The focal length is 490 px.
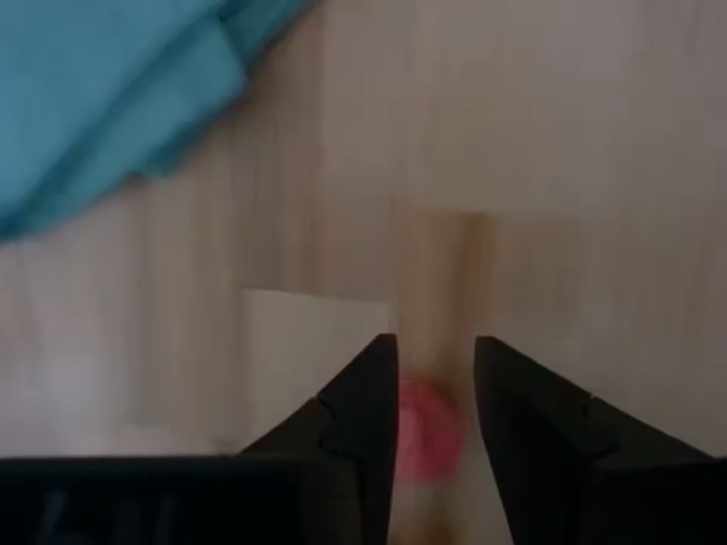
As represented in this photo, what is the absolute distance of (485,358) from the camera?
95 millimetres

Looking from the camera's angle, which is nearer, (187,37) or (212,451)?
(187,37)

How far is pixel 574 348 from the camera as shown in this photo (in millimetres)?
119

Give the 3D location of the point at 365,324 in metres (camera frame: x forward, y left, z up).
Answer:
(0.129, -0.001, -0.014)

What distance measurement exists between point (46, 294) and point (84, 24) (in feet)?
0.257

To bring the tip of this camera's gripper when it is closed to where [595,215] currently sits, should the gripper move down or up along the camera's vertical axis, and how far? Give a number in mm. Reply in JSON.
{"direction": "up", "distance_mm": 33}

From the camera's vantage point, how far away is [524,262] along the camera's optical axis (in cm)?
11.5

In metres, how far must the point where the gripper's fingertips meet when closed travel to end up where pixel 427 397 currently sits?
0.020

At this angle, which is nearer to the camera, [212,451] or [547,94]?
[547,94]

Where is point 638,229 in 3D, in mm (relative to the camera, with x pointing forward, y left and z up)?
(108, -63, 10)

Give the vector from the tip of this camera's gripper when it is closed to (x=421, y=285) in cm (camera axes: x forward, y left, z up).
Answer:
(1.4, 0.2, 1.7)

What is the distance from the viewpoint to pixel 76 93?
114 millimetres

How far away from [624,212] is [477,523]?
0.312ft

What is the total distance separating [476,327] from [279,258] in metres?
0.054

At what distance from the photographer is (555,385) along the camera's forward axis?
3.07 inches

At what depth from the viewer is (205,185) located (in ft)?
0.418

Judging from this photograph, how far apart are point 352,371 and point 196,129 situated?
7.5 centimetres

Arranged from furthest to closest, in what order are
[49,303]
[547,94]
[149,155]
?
[49,303], [149,155], [547,94]

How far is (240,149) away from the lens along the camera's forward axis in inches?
4.84

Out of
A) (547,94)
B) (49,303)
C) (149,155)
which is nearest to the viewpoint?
(547,94)

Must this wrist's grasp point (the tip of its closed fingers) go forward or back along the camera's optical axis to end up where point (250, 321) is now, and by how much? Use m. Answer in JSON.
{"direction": "forward", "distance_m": 0.027}

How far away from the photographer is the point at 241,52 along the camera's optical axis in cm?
11.4

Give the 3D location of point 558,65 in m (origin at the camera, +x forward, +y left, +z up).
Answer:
(0.103, -0.042, 0.044)

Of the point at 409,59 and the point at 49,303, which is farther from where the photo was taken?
the point at 49,303

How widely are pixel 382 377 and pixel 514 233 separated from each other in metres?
0.052

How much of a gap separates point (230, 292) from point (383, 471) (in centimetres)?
7.4

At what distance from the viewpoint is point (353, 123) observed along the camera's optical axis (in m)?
0.115
